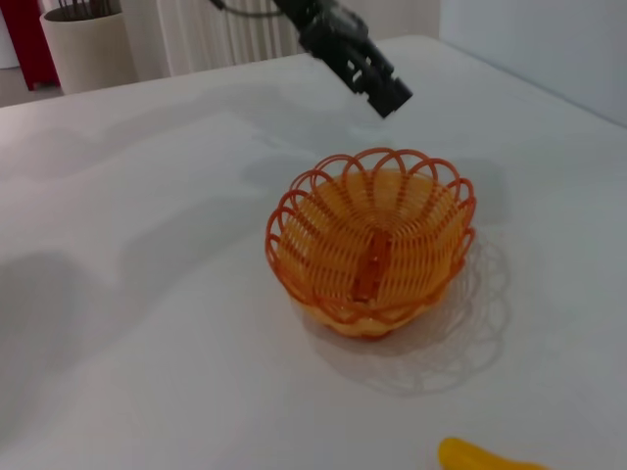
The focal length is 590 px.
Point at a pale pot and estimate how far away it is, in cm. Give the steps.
Position in the image: (89, 44)
Endpoints: (50, 52), (127, 34)
Size in the image = √((127 - 50)² + (52 - 34)²) = 79 px
True size ≈ 21.3 cm
Depth = focal length × true size / size in the image = 590 × 21.3 / 79 = 159.1 cm
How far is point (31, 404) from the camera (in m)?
0.320
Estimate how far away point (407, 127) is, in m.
0.585
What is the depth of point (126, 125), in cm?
64.3
